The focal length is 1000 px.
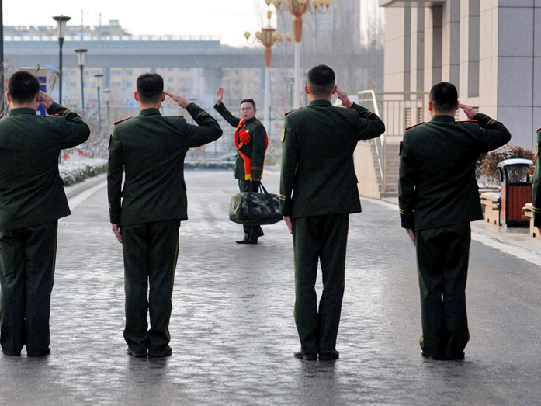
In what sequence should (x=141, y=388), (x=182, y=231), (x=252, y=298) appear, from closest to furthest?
(x=141, y=388), (x=252, y=298), (x=182, y=231)

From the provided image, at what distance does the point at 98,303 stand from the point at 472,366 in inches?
157

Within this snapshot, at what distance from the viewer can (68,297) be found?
9.68 metres

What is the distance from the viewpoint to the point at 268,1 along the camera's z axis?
1260 inches

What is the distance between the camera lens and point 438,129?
6744 mm

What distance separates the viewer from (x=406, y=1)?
2913 centimetres

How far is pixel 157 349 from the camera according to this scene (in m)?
6.94

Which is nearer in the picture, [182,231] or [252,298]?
[252,298]

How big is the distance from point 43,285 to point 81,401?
1.40 metres

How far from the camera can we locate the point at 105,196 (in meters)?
27.5

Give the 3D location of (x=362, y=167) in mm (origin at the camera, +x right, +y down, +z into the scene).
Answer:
(2642, -1021, 28671)

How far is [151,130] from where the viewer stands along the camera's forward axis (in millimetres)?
6846

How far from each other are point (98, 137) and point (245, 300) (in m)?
45.0

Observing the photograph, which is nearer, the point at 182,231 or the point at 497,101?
the point at 182,231

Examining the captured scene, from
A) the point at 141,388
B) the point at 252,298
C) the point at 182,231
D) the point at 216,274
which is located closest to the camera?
the point at 141,388

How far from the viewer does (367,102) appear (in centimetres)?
2995

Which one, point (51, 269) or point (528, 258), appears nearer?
point (51, 269)

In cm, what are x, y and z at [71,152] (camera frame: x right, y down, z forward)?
(-837, -212, 4234)

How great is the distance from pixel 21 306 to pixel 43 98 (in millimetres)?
1462

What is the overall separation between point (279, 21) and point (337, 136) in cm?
6527

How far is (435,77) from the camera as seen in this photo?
107 feet

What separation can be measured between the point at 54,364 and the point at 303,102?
71.1 metres

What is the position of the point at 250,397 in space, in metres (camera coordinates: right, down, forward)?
(-0.12, 1.13, 5.87)
